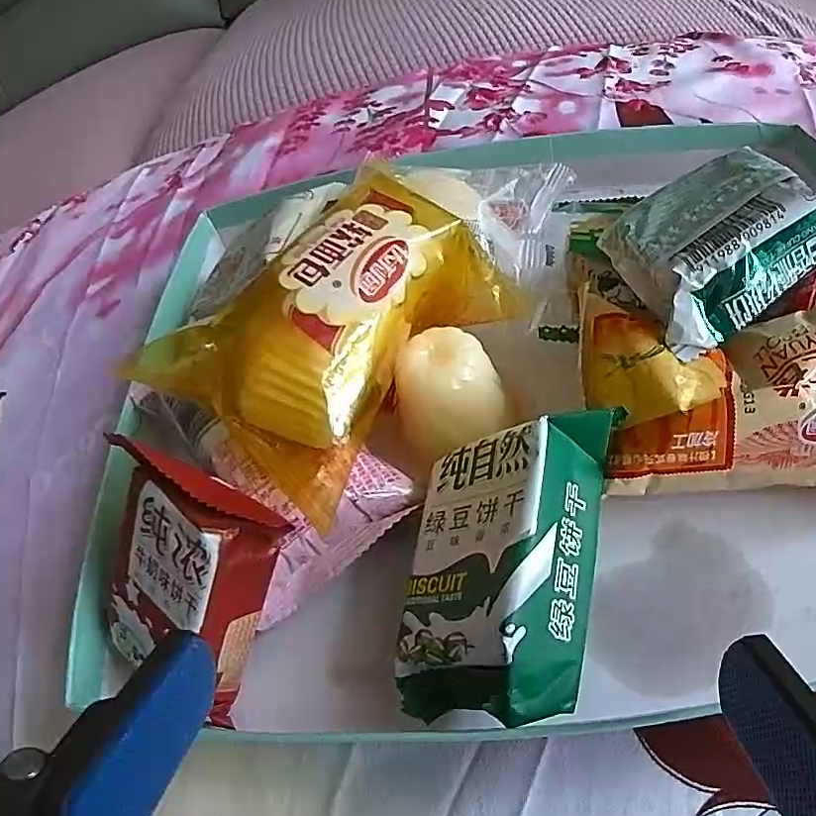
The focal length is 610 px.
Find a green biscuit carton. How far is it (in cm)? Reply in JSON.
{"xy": [501, 569], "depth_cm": 13.2}
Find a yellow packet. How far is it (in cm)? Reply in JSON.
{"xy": [322, 314], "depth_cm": 13.6}
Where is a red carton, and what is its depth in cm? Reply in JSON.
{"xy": [174, 569], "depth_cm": 13.8}
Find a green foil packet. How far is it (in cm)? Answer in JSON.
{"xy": [734, 243], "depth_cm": 14.0}
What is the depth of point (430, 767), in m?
0.15
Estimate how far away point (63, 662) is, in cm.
18.1
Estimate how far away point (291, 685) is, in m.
0.17
